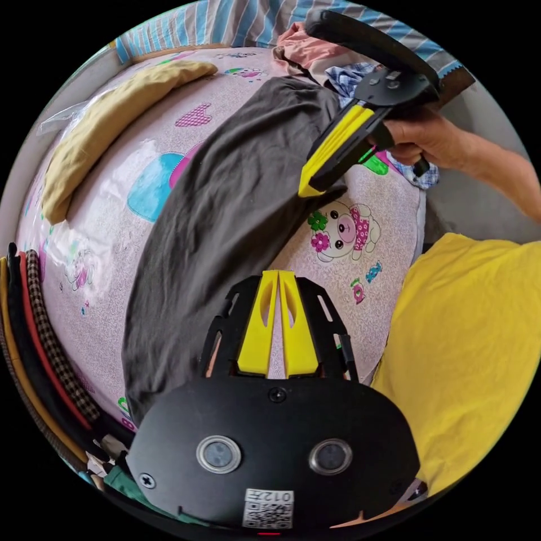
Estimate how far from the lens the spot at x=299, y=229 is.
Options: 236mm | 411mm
236mm
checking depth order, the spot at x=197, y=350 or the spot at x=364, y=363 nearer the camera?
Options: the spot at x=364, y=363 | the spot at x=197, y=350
the spot at x=197, y=350
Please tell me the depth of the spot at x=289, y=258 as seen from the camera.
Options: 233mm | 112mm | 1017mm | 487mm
233mm
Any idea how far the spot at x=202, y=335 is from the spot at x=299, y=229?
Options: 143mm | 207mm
207mm
